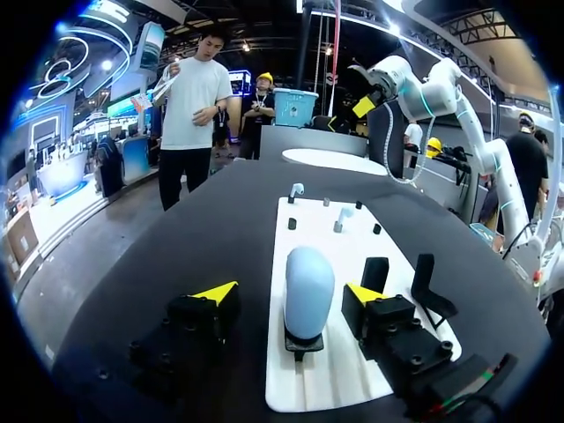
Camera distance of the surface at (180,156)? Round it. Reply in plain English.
87 cm or so.
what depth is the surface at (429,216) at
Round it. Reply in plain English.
Depth: 34 cm.
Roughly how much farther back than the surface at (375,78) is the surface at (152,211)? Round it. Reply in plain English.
The surface at (152,211) is 128 cm farther back.
